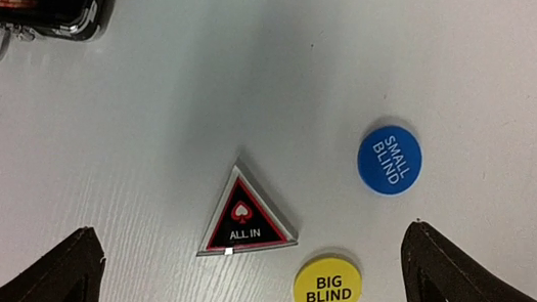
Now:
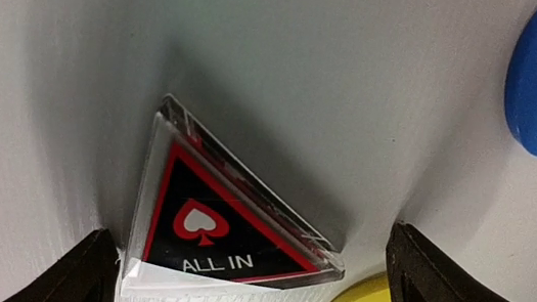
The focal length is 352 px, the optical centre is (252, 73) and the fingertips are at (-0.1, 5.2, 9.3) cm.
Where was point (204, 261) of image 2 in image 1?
[240, 232]
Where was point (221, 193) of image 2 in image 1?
[251, 198]
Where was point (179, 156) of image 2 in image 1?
[239, 182]
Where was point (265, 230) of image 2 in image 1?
[267, 217]
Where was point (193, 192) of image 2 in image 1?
[241, 198]
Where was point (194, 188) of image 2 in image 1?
[242, 196]
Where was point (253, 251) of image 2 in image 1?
[260, 227]
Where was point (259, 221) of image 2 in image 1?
[265, 212]
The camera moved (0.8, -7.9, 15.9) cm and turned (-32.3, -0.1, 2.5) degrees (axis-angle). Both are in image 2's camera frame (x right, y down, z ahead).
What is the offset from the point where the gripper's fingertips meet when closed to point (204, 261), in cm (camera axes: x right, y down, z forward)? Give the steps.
Same point in image 1: (240, 232)
Lens distortion: significant, but it mostly cancels in the depth
Corrected for the turn = (240, 232) rotated by (32.3, 0.1, -2.5) degrees = (244, 24)
Shift in y = 24 − 261 = -237 px
Pixels from centre = 24 − 73 = -49 px
Depth = (focal length × move down − pixels from centre × move ahead) / shift = (352 × (-7.9) − (-49) × 15.9) / (-237) = (-2780.8 − (-779.1)) / (-237) = -2001.7 / (-237) = 8.4 cm
Right of the camera ≈ -1.3 cm
Down from the camera ≈ 5.0 cm
Offset = (right, down, depth) − fingertips = (-1.3, 5.0, 8.4) − (-0.1, 5.2, 9.3) = (-1.2, -0.2, -0.9) cm
Between the fingers? yes
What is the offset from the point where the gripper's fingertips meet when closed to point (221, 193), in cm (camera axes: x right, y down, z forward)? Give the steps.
Same point in image 1: (251, 198)
Lens distortion: small
Corrected for the turn = (251, 198) rotated by (32.3, 0.1, -2.5) degrees = (253, -7)
Shift in y = -7 − 193 = -200 px
Pixels from centre = -7 − 73 = -80 px
Depth = (focal length × move down − pixels from centre × move ahead) / shift = (352 × (-7.9) − (-80) × 15.9) / (-200) = (-2780.8 − (-1272)) / (-200) = -1508.8 / (-200) = 7.5 cm
Right of the camera = (x − centre x) × depth / focal length = (221 − 252) × 7.5 / 352 = -0.7 cm
Down from the camera = (y − centre y) × depth / focal length = (193 − 73) × 7.5 / 352 = 2.6 cm
Offset = (right, down, depth) − fingertips = (-0.7, 2.6, 7.5) − (-0.1, 5.2, 9.3) = (-0.6, -2.6, -1.8) cm
Between the fingers? no
